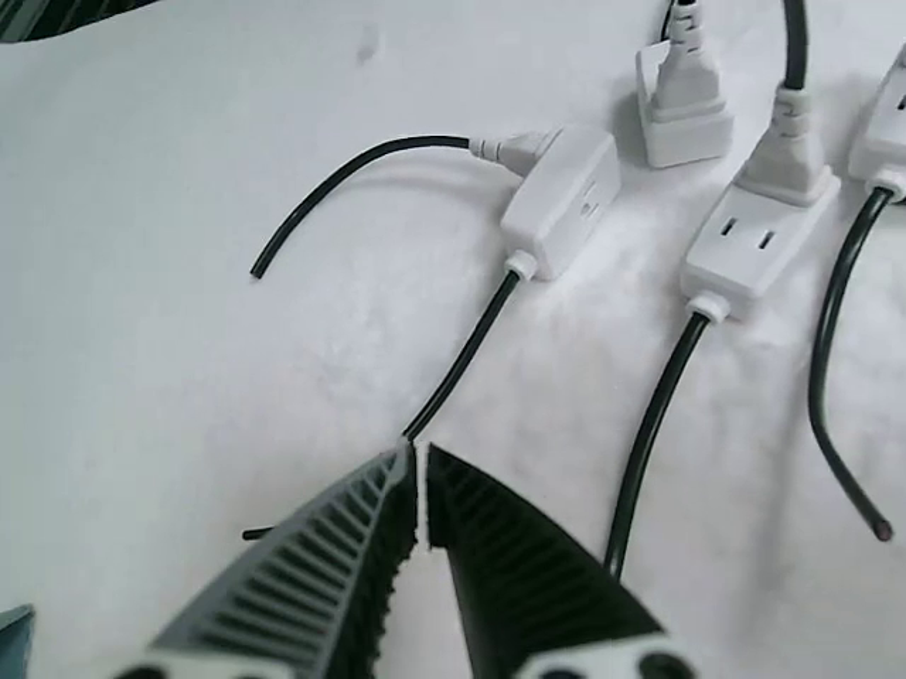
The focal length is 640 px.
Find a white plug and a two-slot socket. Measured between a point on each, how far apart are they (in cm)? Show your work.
White plug: at (568, 166), depth ≈ 20.2 cm
Two-slot socket: at (731, 222), depth ≈ 18.5 cm
Difference in the image plane ≈ 4.8 cm
Depth difference = 20.2 - 18.5 = 1.7 cm
Distance = √(difference in the image plane² + depth difference²) = √(4.8² + 1.7²) = 5.1 cm
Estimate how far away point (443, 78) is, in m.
0.273
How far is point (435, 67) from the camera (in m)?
0.277
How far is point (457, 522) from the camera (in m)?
0.105
